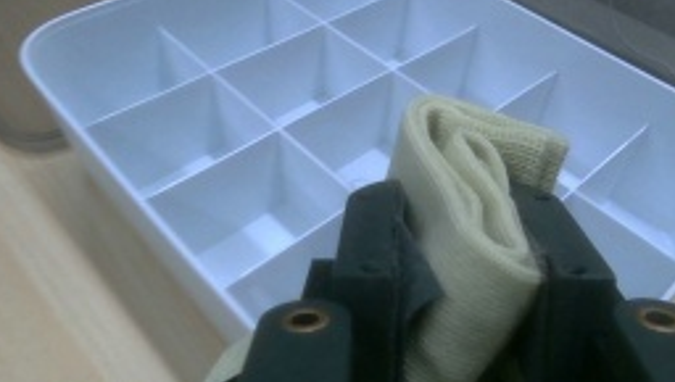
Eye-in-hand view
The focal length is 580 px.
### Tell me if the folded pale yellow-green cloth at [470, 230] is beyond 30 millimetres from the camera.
Yes.

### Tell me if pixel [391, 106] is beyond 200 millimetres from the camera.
Yes.

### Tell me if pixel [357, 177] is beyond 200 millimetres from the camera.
Yes.

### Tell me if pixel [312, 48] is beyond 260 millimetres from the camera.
Yes.

